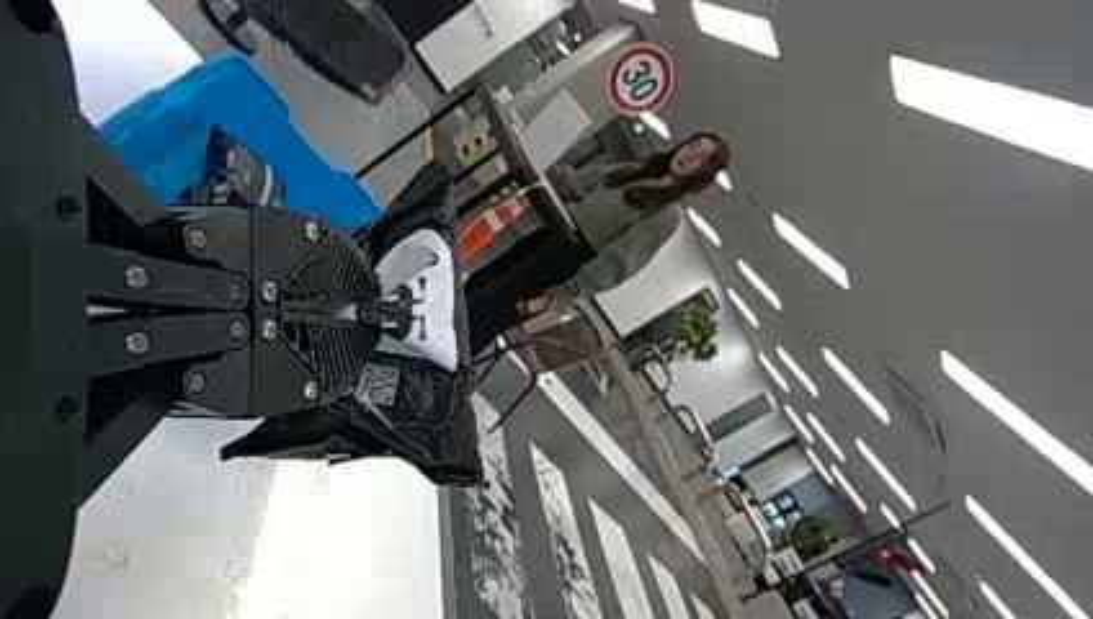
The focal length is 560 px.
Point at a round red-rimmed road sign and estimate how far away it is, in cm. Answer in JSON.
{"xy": [643, 70], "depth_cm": 356.6}
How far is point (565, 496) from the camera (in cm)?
332.3
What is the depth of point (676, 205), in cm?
223.5
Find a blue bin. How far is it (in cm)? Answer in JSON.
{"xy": [222, 96], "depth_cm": 54.9}
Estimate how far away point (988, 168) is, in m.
2.705
